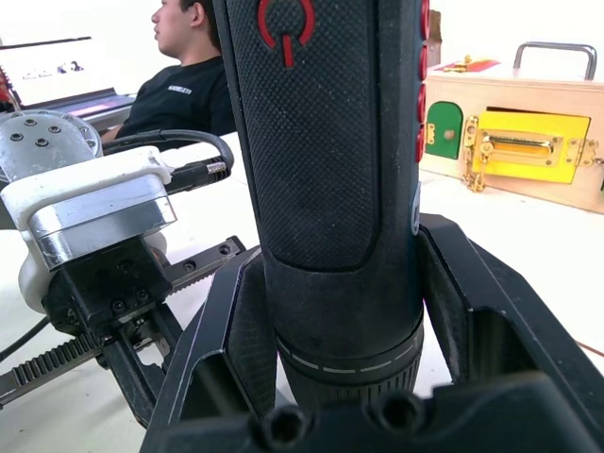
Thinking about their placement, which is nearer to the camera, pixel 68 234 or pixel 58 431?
pixel 68 234

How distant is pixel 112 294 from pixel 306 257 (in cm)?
9.7

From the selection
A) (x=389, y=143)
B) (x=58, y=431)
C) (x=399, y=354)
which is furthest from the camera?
(x=58, y=431)

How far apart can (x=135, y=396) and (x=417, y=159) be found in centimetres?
11.6

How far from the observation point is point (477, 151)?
405 mm

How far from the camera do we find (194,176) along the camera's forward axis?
15.3 centimetres

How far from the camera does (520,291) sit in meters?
0.062

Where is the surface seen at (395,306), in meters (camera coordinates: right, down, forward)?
(0.019, 0.017, 0.076)

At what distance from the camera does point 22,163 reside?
5.93 inches

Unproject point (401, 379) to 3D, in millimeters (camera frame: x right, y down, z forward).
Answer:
(23, 37, 86)

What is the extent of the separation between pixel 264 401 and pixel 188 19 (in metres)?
1.065

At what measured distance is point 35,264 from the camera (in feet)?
0.409

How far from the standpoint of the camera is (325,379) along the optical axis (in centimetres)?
8.4

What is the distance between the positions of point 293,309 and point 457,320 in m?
0.032

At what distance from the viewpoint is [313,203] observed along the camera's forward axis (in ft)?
0.214

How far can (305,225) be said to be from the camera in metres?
0.068

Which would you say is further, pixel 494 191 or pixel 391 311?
pixel 494 191

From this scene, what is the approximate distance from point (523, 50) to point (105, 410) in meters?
0.479

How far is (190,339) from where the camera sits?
6.6 centimetres

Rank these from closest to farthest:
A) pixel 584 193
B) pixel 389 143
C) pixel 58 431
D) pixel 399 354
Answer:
pixel 389 143 → pixel 399 354 → pixel 58 431 → pixel 584 193

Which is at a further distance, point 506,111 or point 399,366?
point 506,111

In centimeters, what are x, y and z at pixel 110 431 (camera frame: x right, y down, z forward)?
(-9.6, 10.4, 18.3)
